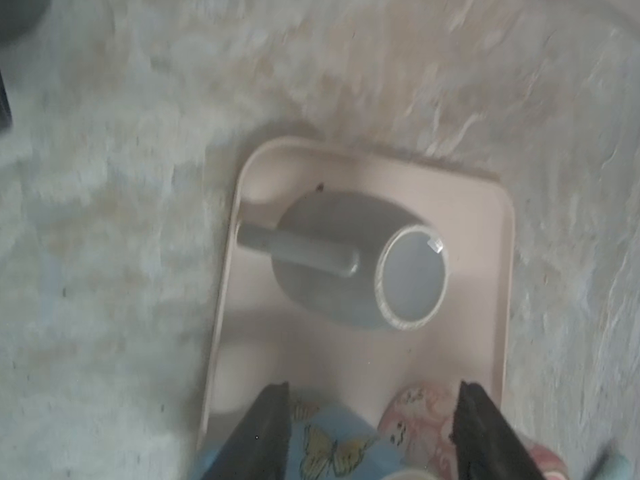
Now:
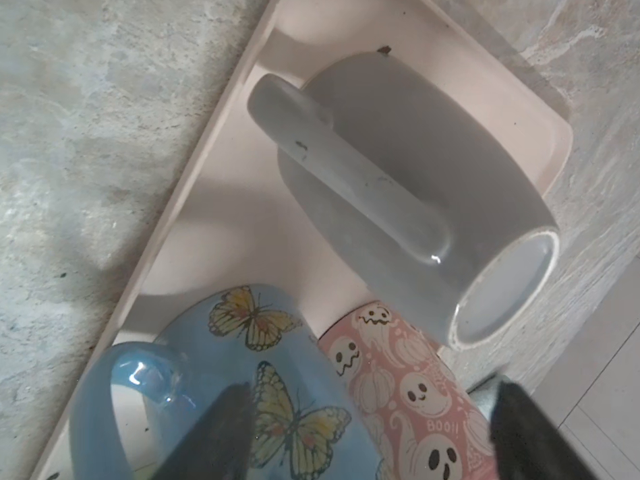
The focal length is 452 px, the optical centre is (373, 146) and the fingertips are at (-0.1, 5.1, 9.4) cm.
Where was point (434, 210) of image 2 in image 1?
[346, 244]
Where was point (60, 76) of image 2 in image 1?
[137, 271]
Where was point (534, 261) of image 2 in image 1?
[423, 248]
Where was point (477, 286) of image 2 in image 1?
[383, 271]
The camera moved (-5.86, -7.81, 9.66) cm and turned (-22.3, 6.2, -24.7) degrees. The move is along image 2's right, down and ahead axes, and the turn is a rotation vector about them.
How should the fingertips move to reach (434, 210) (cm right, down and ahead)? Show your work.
Match in image 1: (346, 244)
Lens distortion: small
Corrected for the turn = (346, 244) rotated by (22.3, -6.2, 24.7) degrees = (296, 40)
Shift in y = 40 - 210 = -170 px
Pixels from centre = 40 - 146 = -106 px
Depth = (focal length * move down - pixels from centre * move ahead) / shift = (452 * (-7.81) - (-106) * 9.66) / (-170) = (-3530.12 - (-1023.96)) / (-170) = -2506.16 / (-170) = 14.7 cm
Right of the camera ≈ 2.0 cm
Down from the camera ≈ 1.9 cm
From the fingertips = (right, down, depth) - fingertips = (2.0, 1.9, 14.7) - (-0.1, 5.1, 9.4) = (2.1, -3.2, 5.3) cm
If I closed now, would that point be between the fingertips? no
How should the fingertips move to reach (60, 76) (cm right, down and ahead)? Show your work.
Match in image 1: (137, 271)
Lens distortion: small, but non-square pixels can throw off triangulation
Depth ≈ 14.4 cm
Right of the camera = (x - centre x) * depth / focal length = (60 - 373) * 14.4 / 452 = -10.0 cm
Down from the camera = (y - centre y) * depth / focal length = (76 - 146) * 14.4 / 452 = -2.2 cm
From the fingertips = (right, down, depth) - fingertips = (-10.0, -2.2, 14.4) - (-0.1, 5.1, 9.4) = (-9.9, -7.3, 5.0) cm
If I closed now, would that point be between the fingertips? no
